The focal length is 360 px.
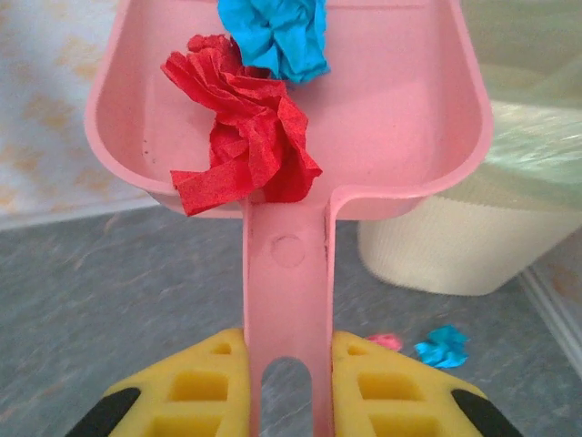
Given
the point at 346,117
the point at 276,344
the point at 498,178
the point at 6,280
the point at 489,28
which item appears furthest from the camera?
the point at 6,280

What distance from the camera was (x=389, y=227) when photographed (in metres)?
0.38

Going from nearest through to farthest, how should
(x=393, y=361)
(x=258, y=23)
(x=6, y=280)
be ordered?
(x=393, y=361)
(x=258, y=23)
(x=6, y=280)

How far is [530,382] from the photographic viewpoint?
0.40 metres

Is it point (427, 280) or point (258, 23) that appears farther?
point (427, 280)

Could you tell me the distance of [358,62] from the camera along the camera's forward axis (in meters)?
0.15

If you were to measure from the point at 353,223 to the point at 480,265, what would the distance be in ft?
0.63

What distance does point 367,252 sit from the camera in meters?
0.47

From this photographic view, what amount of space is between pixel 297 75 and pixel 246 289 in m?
0.08

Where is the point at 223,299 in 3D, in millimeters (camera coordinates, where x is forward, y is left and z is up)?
(465, 94, -110)

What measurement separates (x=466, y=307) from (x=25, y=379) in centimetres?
54.1

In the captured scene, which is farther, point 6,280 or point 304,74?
point 6,280

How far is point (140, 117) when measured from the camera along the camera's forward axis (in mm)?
141

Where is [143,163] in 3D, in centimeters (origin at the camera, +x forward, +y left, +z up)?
(13.6, 5.8, 2.0)

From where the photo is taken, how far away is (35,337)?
0.44 metres

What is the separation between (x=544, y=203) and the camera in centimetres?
28.4

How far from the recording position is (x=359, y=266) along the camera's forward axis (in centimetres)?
49.2

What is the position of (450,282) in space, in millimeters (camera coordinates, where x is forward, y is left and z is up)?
(432, -190, -82)

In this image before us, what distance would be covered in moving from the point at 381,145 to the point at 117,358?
1.392ft

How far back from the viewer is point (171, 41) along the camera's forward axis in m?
0.15

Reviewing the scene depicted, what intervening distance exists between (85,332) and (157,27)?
0.42m

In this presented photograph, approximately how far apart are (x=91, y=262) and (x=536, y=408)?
582 mm

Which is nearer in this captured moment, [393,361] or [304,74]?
[393,361]
